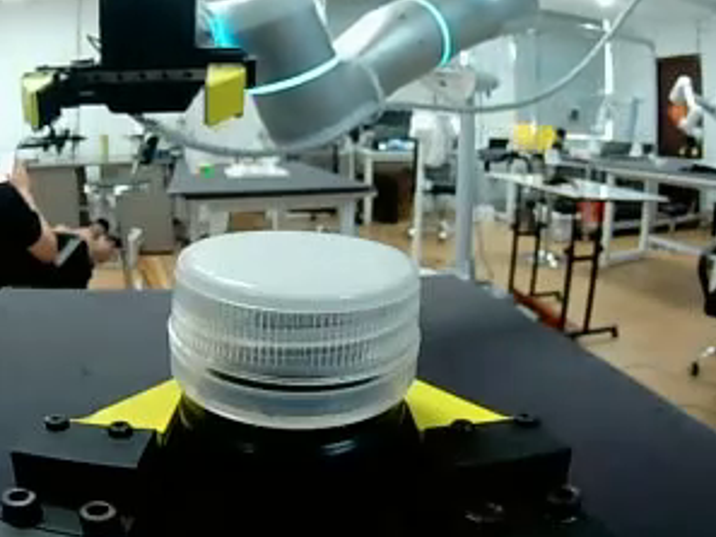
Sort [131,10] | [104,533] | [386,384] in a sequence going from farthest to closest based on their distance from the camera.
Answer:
[131,10] → [386,384] → [104,533]

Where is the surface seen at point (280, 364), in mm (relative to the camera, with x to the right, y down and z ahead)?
(-12, 16, 80)

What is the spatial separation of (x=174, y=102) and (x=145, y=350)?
29.5 cm

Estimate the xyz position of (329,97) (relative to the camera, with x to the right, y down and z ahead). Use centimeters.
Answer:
(-2.6, -16.7, 48.0)

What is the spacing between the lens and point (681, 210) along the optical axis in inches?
196.94

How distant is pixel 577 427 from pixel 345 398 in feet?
1.226

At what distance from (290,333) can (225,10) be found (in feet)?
1.459

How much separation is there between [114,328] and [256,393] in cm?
54.3

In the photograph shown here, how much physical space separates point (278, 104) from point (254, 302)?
0.436 meters

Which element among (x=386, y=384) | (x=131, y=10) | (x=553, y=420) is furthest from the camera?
(x=553, y=420)

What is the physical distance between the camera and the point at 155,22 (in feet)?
0.951

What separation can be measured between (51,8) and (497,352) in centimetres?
520.2

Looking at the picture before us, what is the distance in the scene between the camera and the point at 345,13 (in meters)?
4.636

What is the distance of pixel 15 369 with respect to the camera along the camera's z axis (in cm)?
41.4

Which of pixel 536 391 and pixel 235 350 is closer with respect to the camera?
pixel 235 350

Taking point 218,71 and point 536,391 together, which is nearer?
point 218,71

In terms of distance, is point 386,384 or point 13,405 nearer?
point 386,384

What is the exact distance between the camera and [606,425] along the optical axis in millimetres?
387

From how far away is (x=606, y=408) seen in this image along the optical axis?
413 millimetres

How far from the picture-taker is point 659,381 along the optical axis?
7.028ft

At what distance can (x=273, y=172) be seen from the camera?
2.106 meters

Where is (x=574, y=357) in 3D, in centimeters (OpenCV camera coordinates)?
(23.6, 10.3, 51.7)

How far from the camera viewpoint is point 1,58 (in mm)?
3770
